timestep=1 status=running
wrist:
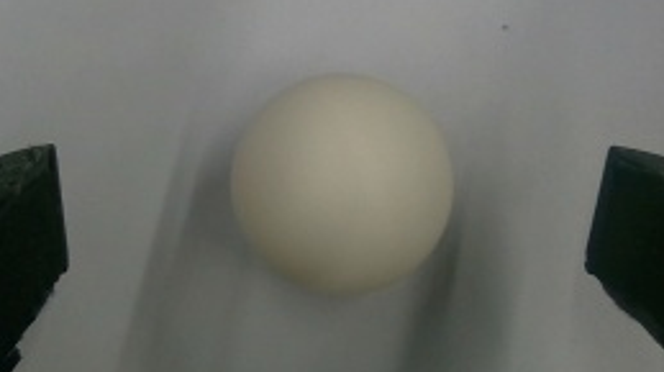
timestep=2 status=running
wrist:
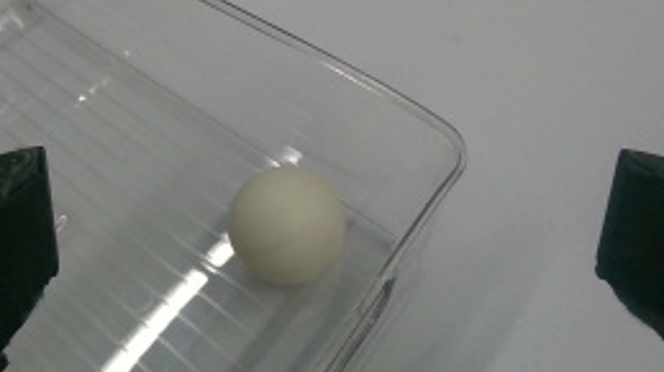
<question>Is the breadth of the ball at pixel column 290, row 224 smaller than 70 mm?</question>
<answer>yes</answer>
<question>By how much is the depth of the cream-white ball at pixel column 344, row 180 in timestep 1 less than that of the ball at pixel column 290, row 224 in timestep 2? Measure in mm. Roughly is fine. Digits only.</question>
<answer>93</answer>
